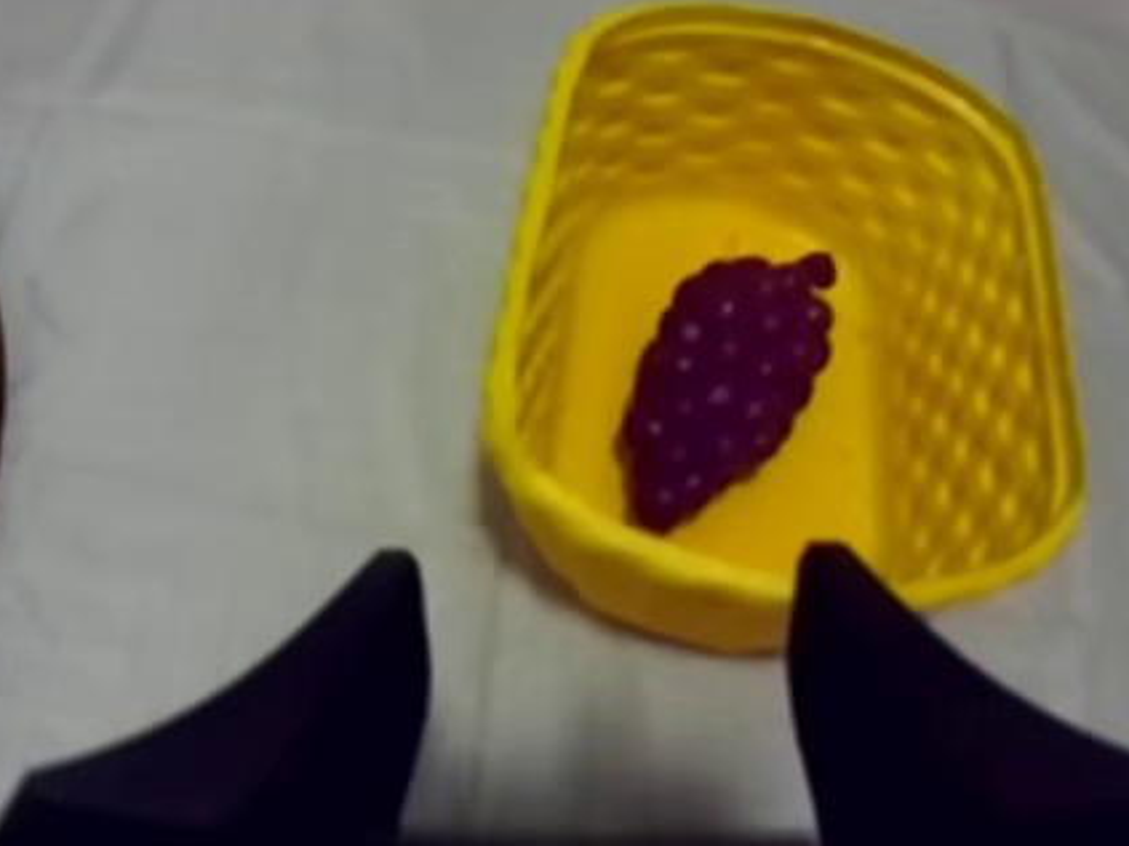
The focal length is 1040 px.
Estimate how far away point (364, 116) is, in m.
0.434
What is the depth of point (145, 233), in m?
0.386
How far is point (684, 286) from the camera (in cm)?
37.1
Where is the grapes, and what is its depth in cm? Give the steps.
Location: (727, 385)
Edges: (648, 347), (793, 420)
Span in pixels = √((793 - 648)² + (420 - 347)²) = 162 px
True span ≈ 5.6 cm
Depth = focal length · true span / span in pixels = 1040 · 5.6 / 162 = 36.0 cm
